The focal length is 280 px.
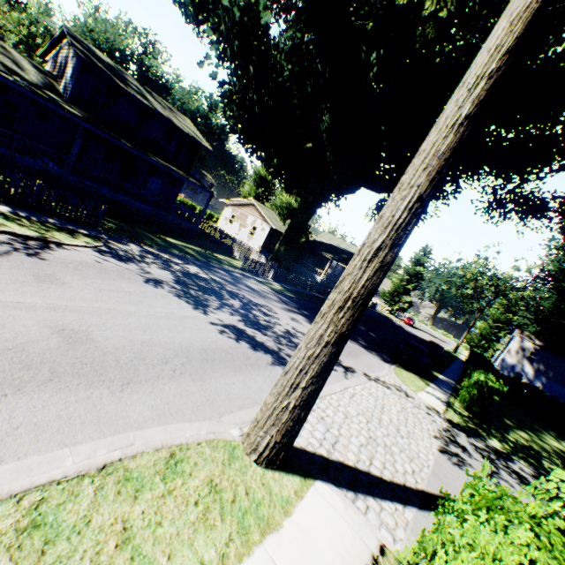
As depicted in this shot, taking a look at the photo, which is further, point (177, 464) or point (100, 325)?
point (100, 325)

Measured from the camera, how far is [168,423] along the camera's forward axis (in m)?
5.03

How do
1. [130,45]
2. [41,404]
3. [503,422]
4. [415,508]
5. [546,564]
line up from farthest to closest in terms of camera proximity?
[130,45] → [503,422] → [415,508] → [41,404] → [546,564]

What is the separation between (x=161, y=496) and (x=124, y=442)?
3.52 ft

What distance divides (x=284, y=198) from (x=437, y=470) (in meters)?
38.8

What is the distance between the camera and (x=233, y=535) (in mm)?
3740

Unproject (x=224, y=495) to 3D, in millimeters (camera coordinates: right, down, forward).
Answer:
(-859, 3166, 4195)

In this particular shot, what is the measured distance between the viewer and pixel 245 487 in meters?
4.49

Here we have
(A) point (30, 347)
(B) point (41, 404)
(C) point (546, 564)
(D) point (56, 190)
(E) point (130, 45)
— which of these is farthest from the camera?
(E) point (130, 45)

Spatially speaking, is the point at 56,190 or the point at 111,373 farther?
the point at 56,190

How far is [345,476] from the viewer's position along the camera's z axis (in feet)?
19.5

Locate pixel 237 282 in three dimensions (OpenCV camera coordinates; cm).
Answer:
(-286, -3, 1809)

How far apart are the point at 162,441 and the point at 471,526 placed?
433 centimetres

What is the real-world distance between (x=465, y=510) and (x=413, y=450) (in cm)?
552

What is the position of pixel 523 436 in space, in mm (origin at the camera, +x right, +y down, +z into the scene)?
(14610, 9321, 17094)

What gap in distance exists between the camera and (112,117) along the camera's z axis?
21.6 meters

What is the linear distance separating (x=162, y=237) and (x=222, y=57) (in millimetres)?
11351

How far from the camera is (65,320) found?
6.33 meters

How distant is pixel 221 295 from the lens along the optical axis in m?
13.7

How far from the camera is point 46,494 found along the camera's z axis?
3.18m

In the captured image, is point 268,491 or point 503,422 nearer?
point 268,491

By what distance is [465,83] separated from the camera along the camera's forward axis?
4.49 meters

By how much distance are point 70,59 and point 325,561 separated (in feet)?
102
